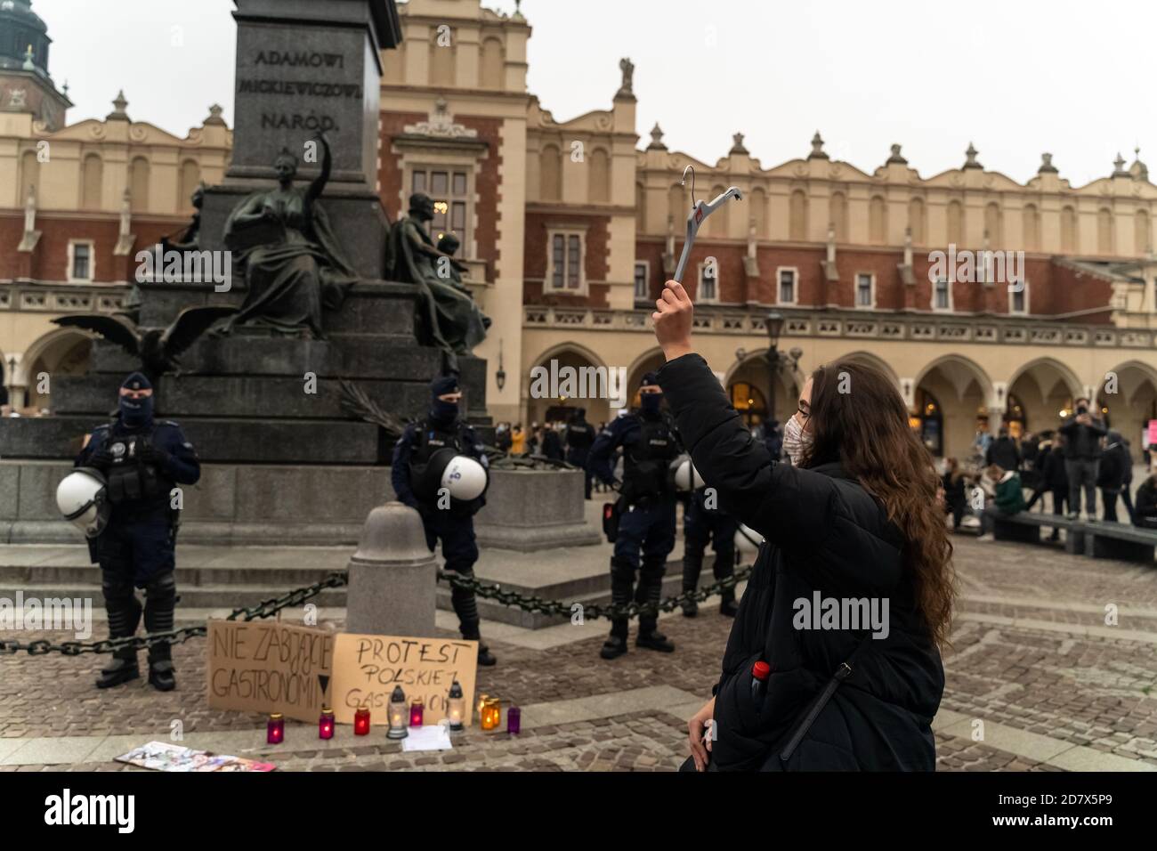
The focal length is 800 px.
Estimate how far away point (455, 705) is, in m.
4.211
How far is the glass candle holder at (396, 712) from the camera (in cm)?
409.0
